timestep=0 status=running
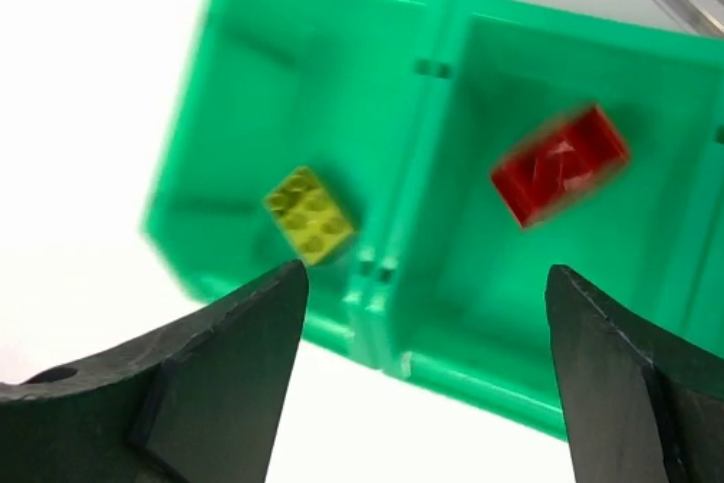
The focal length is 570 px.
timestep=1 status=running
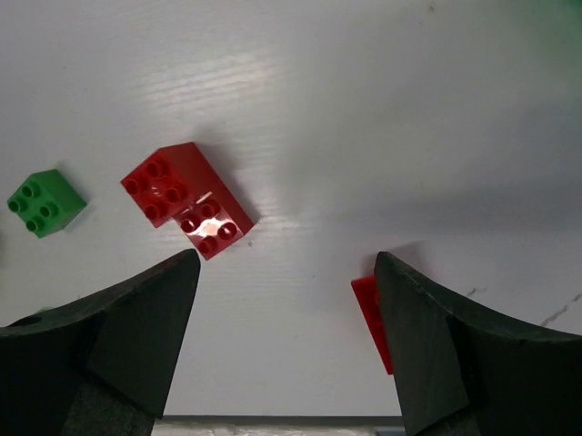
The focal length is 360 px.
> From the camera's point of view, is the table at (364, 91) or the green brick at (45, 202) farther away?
The green brick.
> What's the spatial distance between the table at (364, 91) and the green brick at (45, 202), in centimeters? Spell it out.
Twenty-one centimetres.
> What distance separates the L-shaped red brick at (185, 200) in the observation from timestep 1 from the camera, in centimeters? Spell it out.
Eighteen centimetres.
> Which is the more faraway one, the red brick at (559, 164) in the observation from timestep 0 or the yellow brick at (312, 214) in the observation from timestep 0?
The yellow brick.
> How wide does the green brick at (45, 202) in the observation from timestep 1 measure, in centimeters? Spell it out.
Four centimetres.
